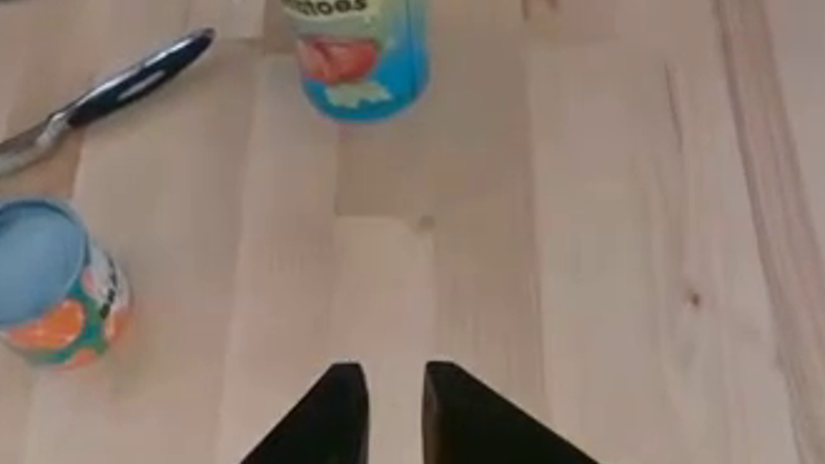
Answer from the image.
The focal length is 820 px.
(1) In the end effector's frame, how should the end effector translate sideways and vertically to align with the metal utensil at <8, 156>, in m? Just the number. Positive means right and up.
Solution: (-0.175, -0.045)
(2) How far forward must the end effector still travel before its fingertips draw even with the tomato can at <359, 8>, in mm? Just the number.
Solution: 261
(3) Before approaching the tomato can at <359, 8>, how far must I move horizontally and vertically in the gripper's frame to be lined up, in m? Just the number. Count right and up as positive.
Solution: (0.008, 0.035)
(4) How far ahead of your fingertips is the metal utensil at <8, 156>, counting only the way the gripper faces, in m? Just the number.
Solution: 0.330
